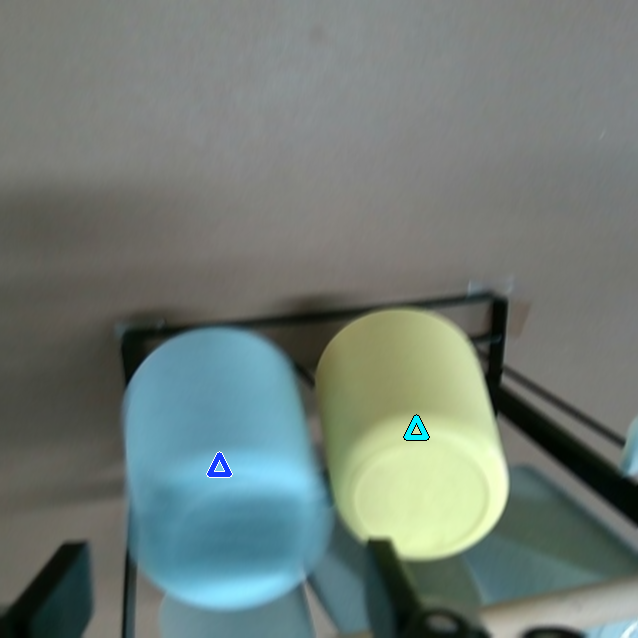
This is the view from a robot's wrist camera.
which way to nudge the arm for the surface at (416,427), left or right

right

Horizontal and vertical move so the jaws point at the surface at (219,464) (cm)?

0 cm left, 3 cm up

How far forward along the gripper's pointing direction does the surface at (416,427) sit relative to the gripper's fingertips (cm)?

2 cm

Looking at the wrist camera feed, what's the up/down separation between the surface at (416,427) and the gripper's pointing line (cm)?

4 cm up

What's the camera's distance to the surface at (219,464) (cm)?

16 cm

